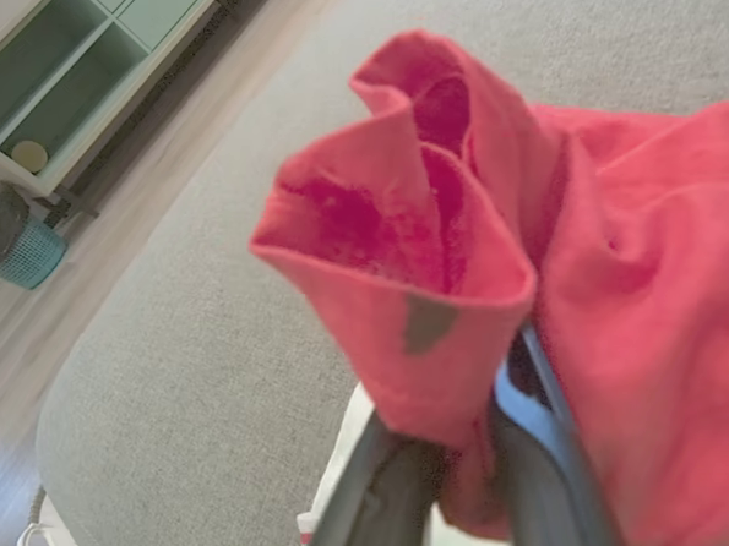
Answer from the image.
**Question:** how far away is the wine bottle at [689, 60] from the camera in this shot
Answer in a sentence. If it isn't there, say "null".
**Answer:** null

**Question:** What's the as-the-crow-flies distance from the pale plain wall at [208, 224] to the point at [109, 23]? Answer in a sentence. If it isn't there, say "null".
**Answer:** null

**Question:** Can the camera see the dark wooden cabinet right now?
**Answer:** no

